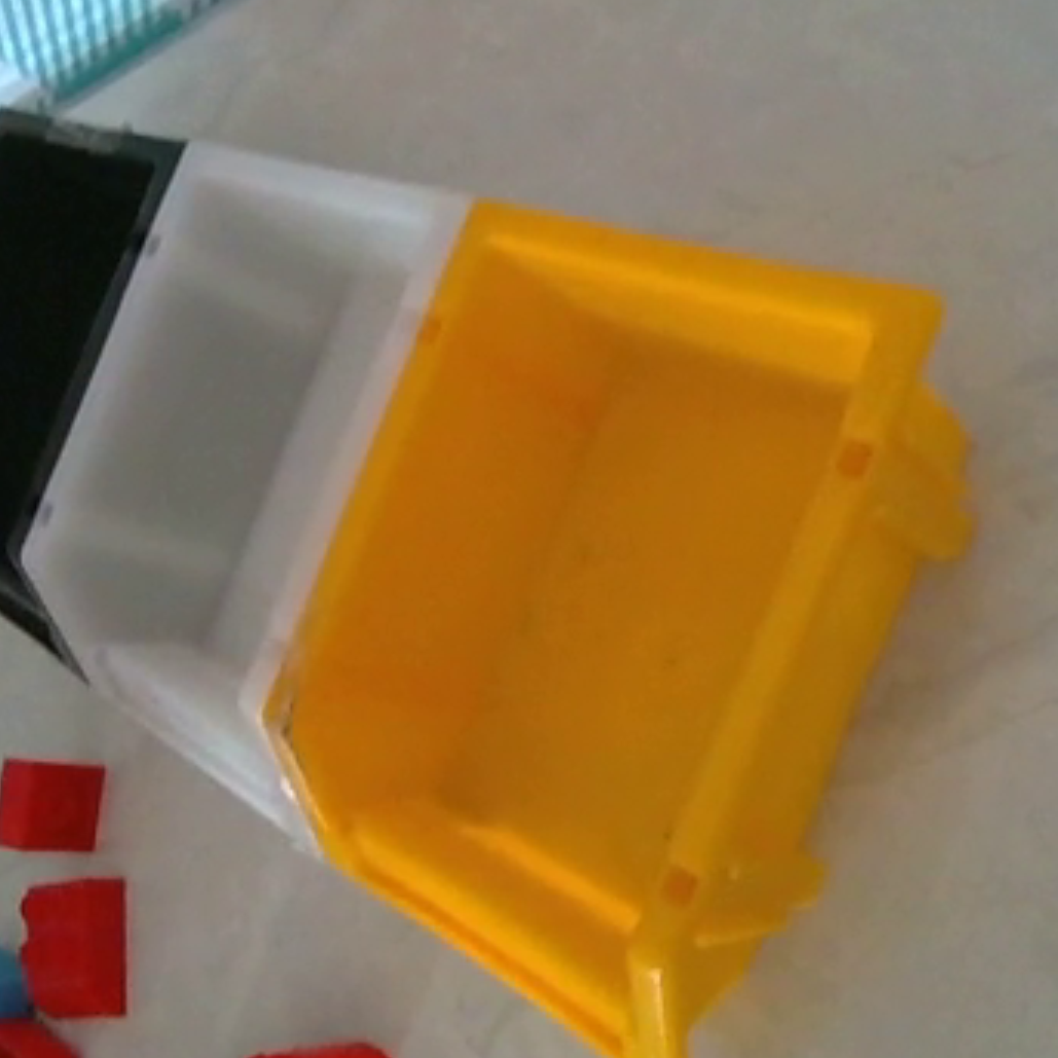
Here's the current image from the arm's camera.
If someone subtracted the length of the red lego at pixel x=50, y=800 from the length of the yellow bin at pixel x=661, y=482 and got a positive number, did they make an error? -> no
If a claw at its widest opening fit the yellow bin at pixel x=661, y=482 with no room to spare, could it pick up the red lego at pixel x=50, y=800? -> yes
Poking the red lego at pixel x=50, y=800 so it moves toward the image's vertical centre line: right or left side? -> left
